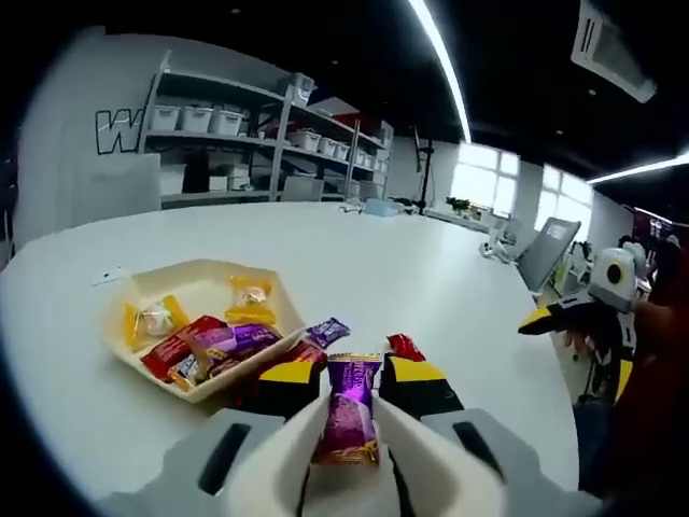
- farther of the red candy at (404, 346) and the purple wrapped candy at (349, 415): the red candy
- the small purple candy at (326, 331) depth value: 21.0 cm
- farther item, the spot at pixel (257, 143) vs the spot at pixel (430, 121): the spot at pixel (430, 121)
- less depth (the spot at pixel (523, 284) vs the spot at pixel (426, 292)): the spot at pixel (426, 292)
